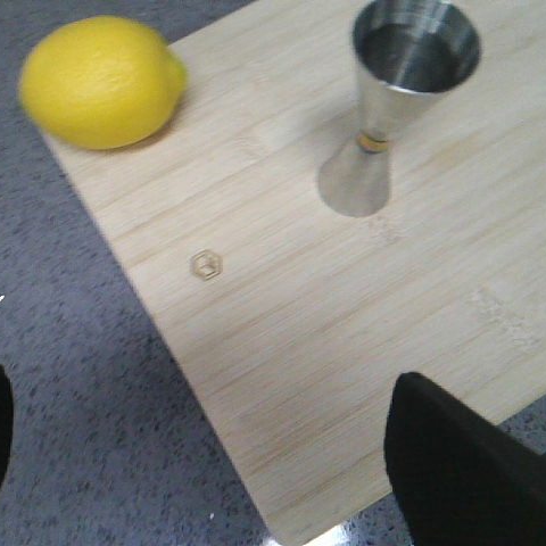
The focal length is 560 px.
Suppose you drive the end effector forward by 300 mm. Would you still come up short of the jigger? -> No
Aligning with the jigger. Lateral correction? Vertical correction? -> Right by 85 mm and up by 69 mm
